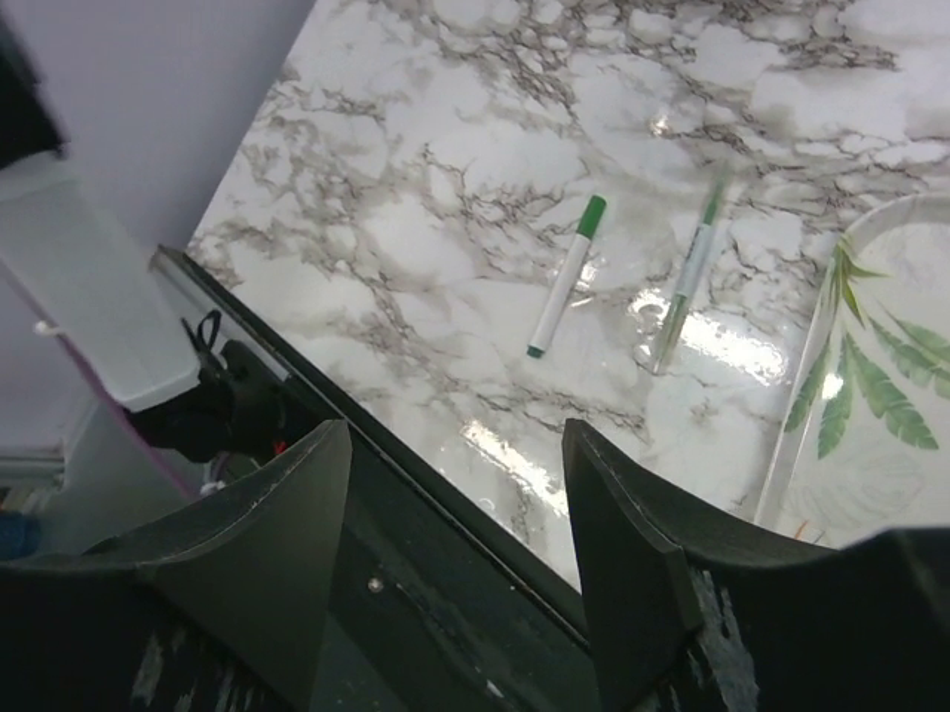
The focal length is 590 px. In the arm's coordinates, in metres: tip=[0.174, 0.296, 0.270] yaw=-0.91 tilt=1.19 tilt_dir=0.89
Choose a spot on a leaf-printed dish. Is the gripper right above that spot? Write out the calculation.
Leaf-printed dish: at (858, 467)
Going straight down, the gripper lands at: (666, 481)
Offset right in the picture ~ 0.104 m
Offset up in the picture ~ 0.003 m
Picture right, in the arm's axes = (cos(yaw), sin(yaw)) = (cos(-0.91), sin(-0.91)) = (0.614, -0.790)
Picture up, in the arm's axes = (-sin(yaw), cos(yaw)) = (0.790, 0.614)
Move = offset right * picture right + offset up * picture up = 0.104 * (0.614, -0.790) + 0.003 * (0.790, 0.614) = (0.066, -0.080) m
New position = tip + move = (0.174, 0.296) + (0.066, -0.080) = (0.240, 0.216) m
Length of the move = sqrt(0.066**2 + (-0.080)**2) = 0.104 m
Lined up (within 0.02 m)? 0.104 >= 0.02, so no
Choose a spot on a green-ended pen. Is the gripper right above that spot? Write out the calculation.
Green-ended pen: at (588, 223)
Going straight down, the gripper lands at: (666, 481)
Offset right in the picture ~ -0.035 m
Offset up in the picture ~ 0.181 m
Picture right, in the arm's axes = (cos(yaw), sin(yaw)) = (cos(-0.91), sin(-0.91)) = (0.614, -0.790)
Picture up, in the arm's axes = (-sin(yaw), cos(yaw)) = (0.790, 0.614)
Move = offset right * picture right + offset up * picture up = -0.035 * (0.614, -0.790) + 0.181 * (0.790, 0.614) = (0.121, 0.139) m
New position = tip + move = (0.174, 0.296) + (0.121, 0.139) = (0.295, 0.435) m
Length of the move = sqrt(0.121**2 + 0.139**2) = 0.184 m
Lined up (within 0.02 m)? 0.184 >= 0.02, so no
